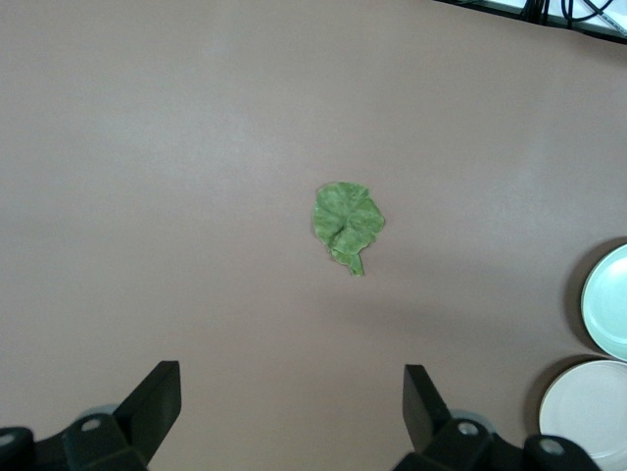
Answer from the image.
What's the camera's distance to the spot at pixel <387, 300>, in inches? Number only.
24.3
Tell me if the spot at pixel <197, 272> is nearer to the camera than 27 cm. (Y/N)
N.
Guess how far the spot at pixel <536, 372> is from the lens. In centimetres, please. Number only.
62.7
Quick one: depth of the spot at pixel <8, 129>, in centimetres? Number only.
59.9
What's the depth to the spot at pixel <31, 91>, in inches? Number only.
23.4
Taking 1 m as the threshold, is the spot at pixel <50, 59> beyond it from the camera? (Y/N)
N.
